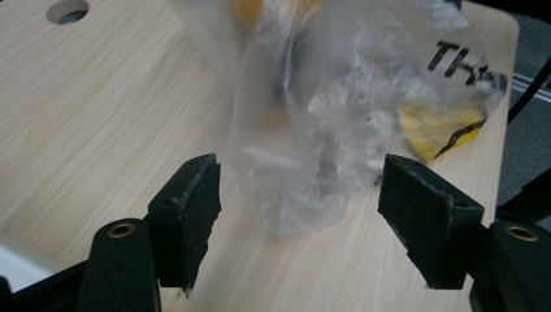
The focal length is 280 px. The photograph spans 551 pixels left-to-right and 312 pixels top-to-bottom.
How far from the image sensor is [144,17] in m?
0.345

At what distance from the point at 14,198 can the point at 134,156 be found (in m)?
0.103

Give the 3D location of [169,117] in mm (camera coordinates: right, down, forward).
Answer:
(-107, -39, 284)

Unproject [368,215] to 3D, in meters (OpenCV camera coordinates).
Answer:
(0.081, 0.051, 0.245)

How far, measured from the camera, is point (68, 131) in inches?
10.77

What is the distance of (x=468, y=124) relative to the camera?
26.2 centimetres

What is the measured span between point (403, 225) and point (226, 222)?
0.175m

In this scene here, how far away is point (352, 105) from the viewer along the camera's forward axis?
0.274 meters

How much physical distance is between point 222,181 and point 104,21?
261mm

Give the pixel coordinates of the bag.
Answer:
[325, 111]

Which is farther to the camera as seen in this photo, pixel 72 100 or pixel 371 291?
pixel 72 100

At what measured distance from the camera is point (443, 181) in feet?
0.260

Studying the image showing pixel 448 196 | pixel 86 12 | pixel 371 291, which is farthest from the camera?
pixel 86 12

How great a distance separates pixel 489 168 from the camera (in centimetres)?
26.7

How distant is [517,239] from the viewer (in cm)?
6.2

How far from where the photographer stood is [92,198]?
246 millimetres

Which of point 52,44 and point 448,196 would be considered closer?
point 448,196

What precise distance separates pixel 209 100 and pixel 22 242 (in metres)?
0.199
